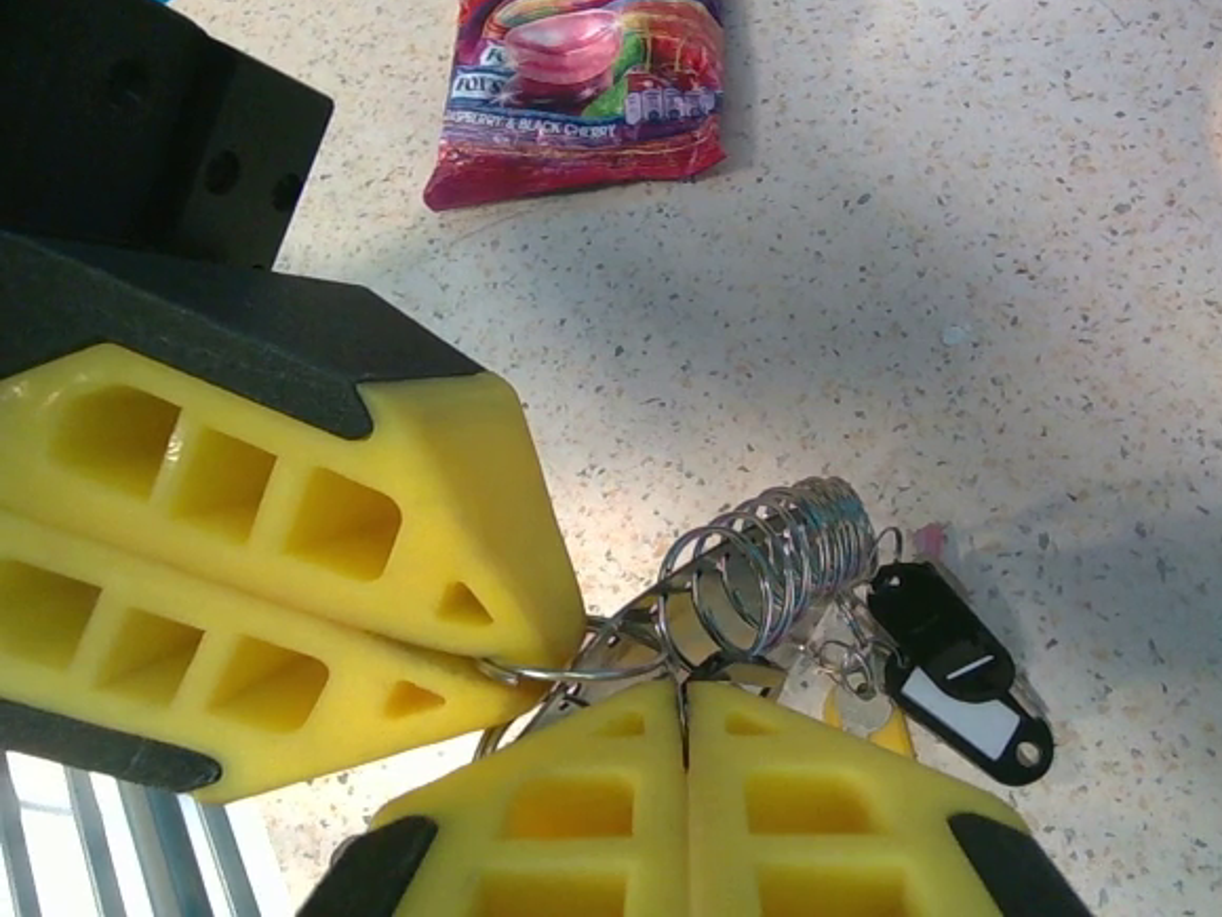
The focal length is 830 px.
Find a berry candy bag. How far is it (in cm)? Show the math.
Pixel: (586, 51)
Edge pixels: (455, 58), (721, 54)
Size in pixels = √((721 − 455)² + (58 − 54)²) = 266 px
Physical size ≈ 11.2 cm
Distance = focal length × physical size / size in pixels = 830 × 11.2 / 266 = 34.9 cm
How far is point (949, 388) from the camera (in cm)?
26.6
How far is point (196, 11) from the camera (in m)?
0.460
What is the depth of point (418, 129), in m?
0.377
